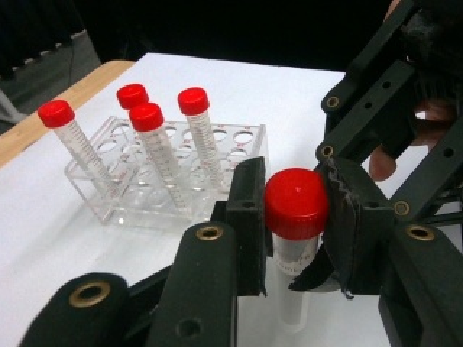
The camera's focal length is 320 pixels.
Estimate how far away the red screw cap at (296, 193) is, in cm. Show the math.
Real size ~ 2.0 cm
Endpoints: (296, 168), (296, 239)
Size in pixels = 239 - 168 = 71 px
Depth = focal length * real size / size in pixels = 320 * 2.0 / 71 = 9.0 cm
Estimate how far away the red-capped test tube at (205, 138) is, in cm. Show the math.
Real size ~ 7.4 cm
Endpoints: (189, 88), (221, 184)
Size in pixels = sqrt((221 - 189)**2 + (184 - 88)**2) = 101 px
Depth = focal length * real size / size in pixels = 320 * 7.4 / 101 = 23.4 cm
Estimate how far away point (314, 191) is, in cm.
8.6
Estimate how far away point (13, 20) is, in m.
1.891
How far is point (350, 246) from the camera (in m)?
0.076
